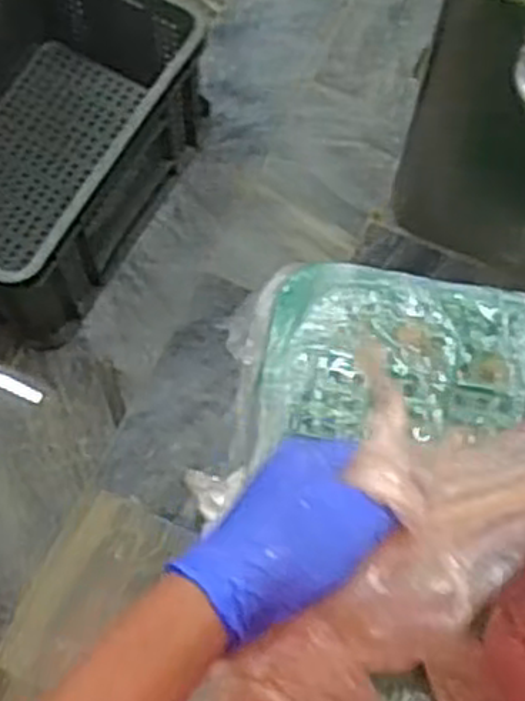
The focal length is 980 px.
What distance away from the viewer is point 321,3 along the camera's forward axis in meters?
1.74

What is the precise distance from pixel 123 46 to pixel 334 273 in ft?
3.29

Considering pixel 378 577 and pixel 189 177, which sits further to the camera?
pixel 189 177

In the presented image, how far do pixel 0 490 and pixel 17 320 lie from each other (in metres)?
0.26

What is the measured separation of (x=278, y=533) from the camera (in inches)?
18.10

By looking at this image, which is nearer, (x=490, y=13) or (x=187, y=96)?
(x=490, y=13)

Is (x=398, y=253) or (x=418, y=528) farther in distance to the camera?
(x=398, y=253)

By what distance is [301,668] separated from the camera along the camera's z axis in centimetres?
48.9

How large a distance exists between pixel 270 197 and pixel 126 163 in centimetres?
30.0

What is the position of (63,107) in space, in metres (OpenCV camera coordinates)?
(-0.324, -0.392, 1.619)

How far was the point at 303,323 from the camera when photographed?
0.77 meters

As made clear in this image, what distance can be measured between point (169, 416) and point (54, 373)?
189mm

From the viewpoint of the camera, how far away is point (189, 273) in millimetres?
1586

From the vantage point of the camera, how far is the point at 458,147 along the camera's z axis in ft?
4.11

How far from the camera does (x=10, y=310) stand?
1.50 metres

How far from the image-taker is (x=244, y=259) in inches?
63.08

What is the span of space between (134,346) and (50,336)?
0.428ft

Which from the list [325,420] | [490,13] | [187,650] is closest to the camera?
[187,650]

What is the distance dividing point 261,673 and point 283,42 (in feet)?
4.64

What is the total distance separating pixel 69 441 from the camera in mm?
1487

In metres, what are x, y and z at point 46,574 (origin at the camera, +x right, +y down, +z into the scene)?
(-0.326, 0.338, 1.451)

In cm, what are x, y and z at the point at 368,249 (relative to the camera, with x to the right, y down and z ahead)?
(17.2, -16.3, 161.1)

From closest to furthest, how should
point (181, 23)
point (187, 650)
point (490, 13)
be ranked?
point (187, 650)
point (490, 13)
point (181, 23)
